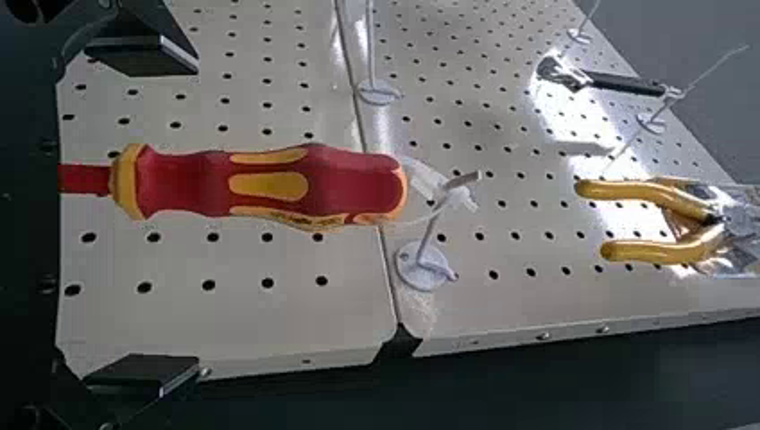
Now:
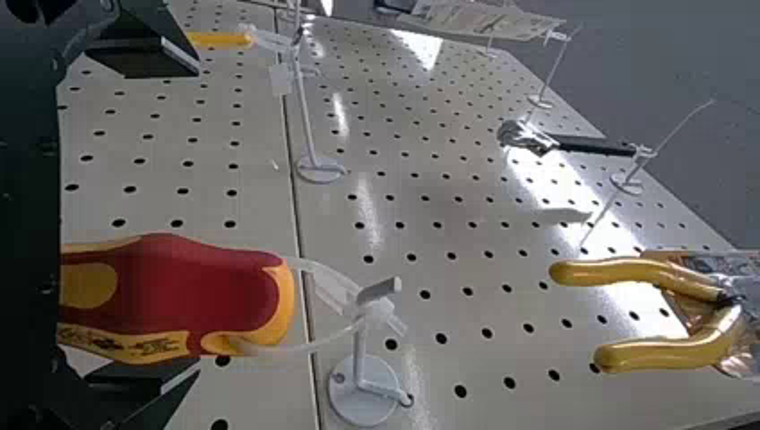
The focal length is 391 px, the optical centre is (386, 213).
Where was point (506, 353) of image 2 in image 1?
[529, 251]
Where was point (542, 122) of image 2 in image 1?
[578, 58]
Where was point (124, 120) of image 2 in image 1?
[207, 38]
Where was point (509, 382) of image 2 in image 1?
[531, 272]
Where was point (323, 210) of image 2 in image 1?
[382, 128]
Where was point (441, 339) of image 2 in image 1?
[479, 237]
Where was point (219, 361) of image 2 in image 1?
[315, 237]
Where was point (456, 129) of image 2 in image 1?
[496, 61]
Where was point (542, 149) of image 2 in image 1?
[576, 85]
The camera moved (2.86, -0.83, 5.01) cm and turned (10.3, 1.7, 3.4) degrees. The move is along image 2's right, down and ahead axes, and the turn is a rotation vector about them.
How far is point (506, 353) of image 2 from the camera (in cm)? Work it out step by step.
Match in image 1: (529, 251)
Lens distortion: small
Corrected for the turn = (529, 251) rotated by (-10.3, -1.7, -3.4) degrees = (524, 315)
Shift in y = 315 - 353 = -38 px
Pixels from centre = 315 - 213 = 102 px
Depth = (focal length × move down - pixels from centre × move ahead) / shift = (391 × (-0.83) - 102 × 5.01) / (-38) = (-324.53 - 511.02) / (-38) = -835.55 / (-38) = 22.0 cm
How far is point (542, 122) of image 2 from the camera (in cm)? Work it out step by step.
Match in image 1: (578, 58)
Lens distortion: small
Corrected for the turn = (578, 58) rotated by (-10.3, -1.7, -3.4) degrees = (547, 126)
Shift in x = 547 - 542 = 5 px, too small to triangulate
Depth ≈ 47.6 cm
